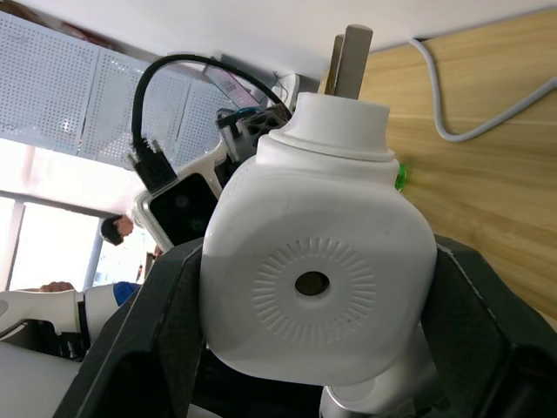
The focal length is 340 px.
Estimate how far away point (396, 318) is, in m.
0.084
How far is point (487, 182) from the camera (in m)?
0.320
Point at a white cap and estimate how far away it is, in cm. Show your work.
Location: (329, 125)
Edge pixels: (330, 154), (340, 97)
Size in the image = √((340 − 330)² + (154 − 97)²) = 58 px
Real size ≈ 1.3 cm
Distance from the camera = focal length × real size / size in the image = 340 × 1.3 / 58 = 7.6 cm
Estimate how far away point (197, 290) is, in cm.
8.5
